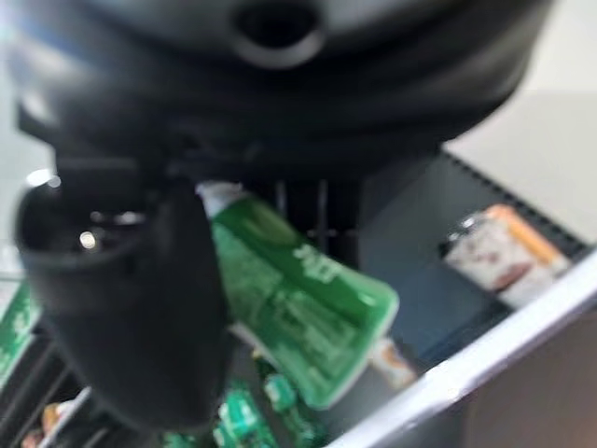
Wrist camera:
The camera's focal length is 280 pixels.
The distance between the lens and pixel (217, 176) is 63 mm.
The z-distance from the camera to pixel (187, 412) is 64 mm.
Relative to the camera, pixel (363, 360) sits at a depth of 80 mm.
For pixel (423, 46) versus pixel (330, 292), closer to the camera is pixel (423, 46).
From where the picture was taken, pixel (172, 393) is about 60 mm away.
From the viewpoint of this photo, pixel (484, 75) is 49 mm away.
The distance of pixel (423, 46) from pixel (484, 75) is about 15 mm.
